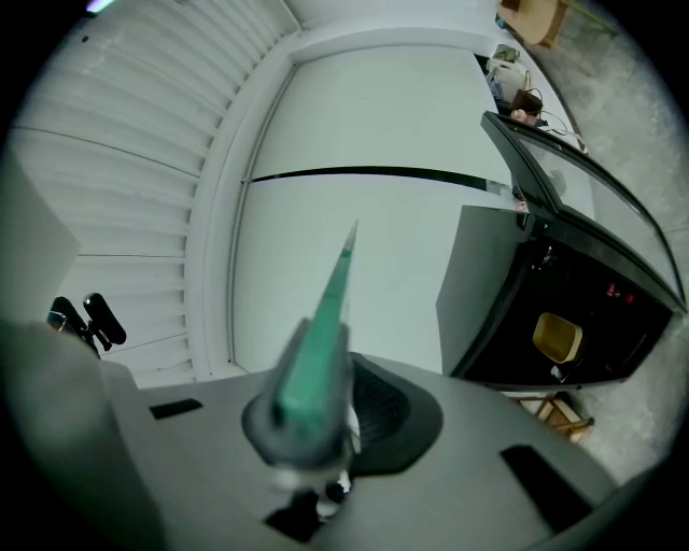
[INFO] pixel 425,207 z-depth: 80.6 cm
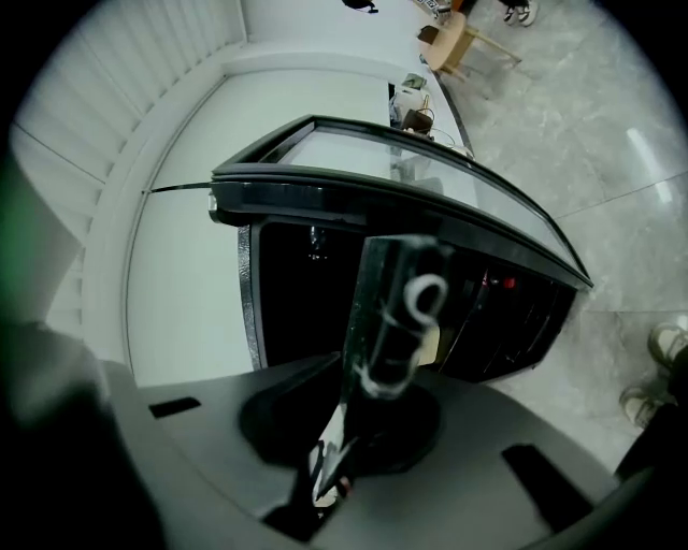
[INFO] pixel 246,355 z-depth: 77.9 cm
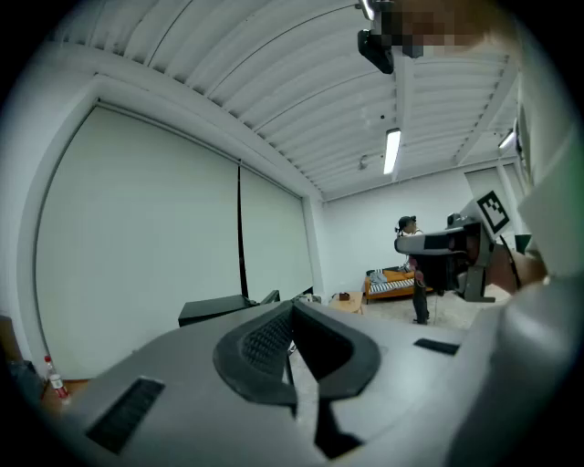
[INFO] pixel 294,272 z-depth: 229.6 cm
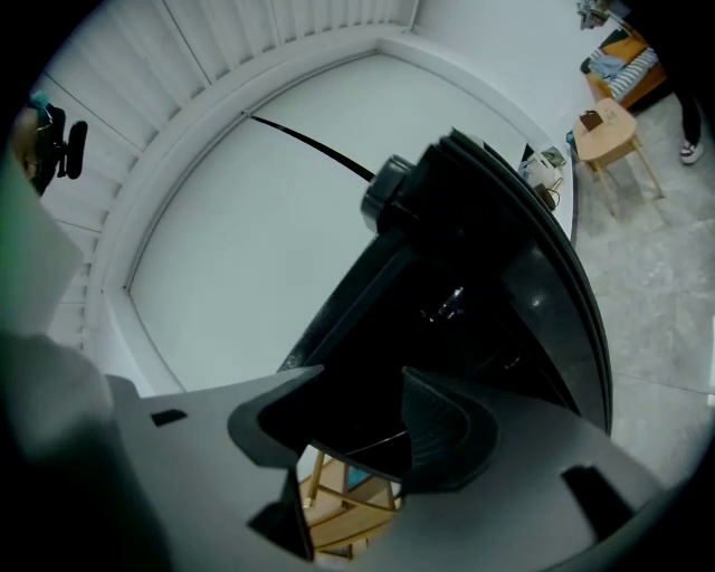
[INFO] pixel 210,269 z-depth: 77.6 cm
